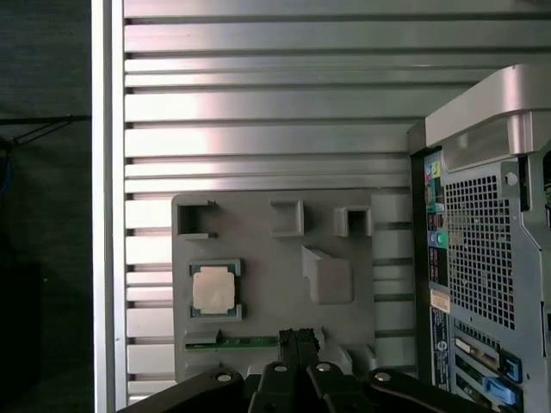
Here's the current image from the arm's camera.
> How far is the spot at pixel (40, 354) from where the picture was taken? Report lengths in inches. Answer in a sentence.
Seen from the camera, the spot at pixel (40, 354) lies at a depth of 46.9 inches.
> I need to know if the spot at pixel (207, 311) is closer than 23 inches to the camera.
yes
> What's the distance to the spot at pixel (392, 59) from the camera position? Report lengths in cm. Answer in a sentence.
From where the picture was taken, the spot at pixel (392, 59) is about 38.5 centimetres away.
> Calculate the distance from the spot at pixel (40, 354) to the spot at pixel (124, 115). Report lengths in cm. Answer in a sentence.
The segment joining the spot at pixel (40, 354) and the spot at pixel (124, 115) has a length of 120.5 centimetres.
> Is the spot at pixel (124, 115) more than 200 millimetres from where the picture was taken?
yes
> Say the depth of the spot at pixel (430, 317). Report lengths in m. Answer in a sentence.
The spot at pixel (430, 317) appears at a camera distance of 0.360 metres.
